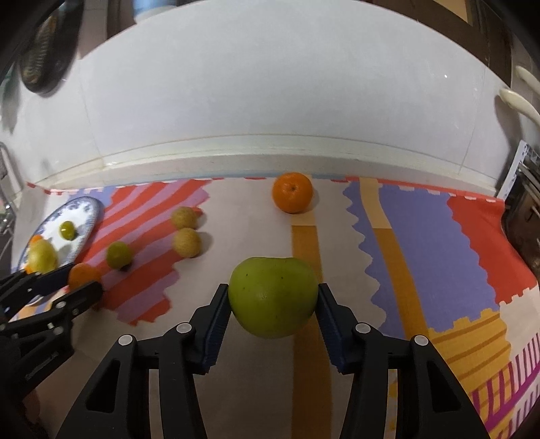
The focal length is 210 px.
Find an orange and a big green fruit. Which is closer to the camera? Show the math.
Orange: at (293, 189), depth ≈ 19.9 cm
Big green fruit: at (272, 293), depth ≈ 9.4 cm
Compare the depths: 9.4 < 19.9
Answer: big green fruit
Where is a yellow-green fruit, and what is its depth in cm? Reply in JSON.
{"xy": [186, 239], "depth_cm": 16.8}
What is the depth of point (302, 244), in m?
0.19
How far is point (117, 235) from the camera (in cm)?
19.9
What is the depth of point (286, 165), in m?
0.24
